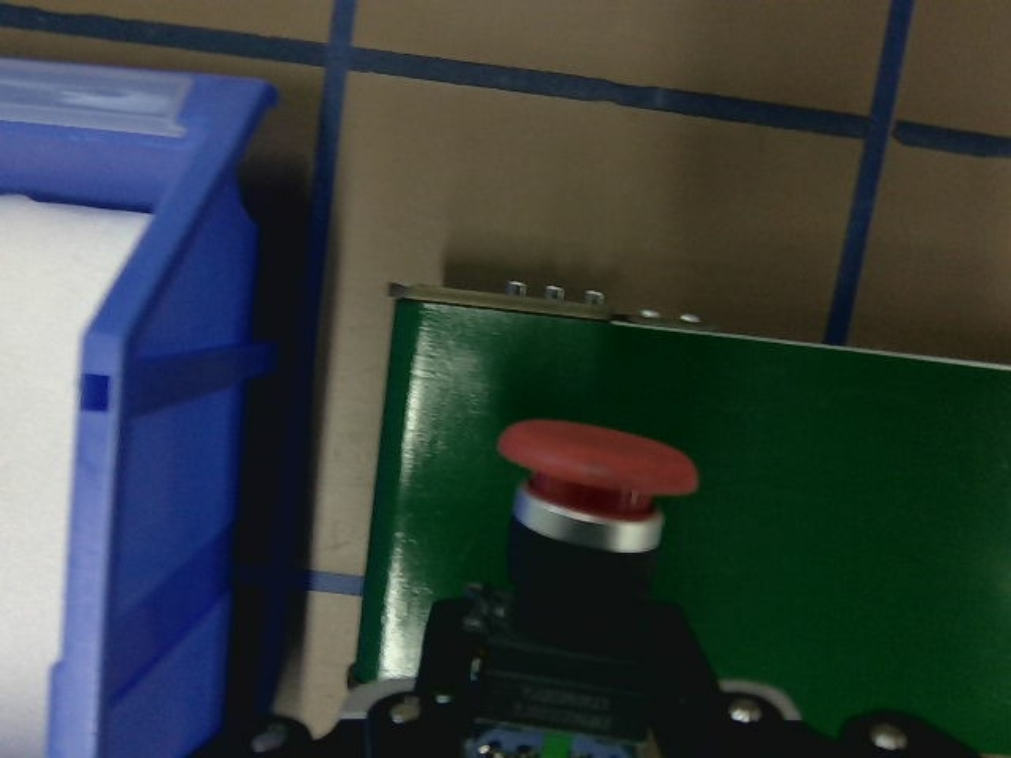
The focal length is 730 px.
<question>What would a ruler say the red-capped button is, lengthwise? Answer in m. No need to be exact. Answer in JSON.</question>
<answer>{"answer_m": 0.04}</answer>
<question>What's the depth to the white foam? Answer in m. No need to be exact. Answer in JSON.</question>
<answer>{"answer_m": 0.30}</answer>
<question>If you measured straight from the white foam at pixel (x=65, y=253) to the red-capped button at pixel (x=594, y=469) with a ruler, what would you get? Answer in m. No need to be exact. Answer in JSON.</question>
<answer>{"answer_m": 0.26}</answer>
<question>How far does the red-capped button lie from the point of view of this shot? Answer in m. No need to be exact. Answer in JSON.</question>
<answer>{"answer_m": 0.15}</answer>
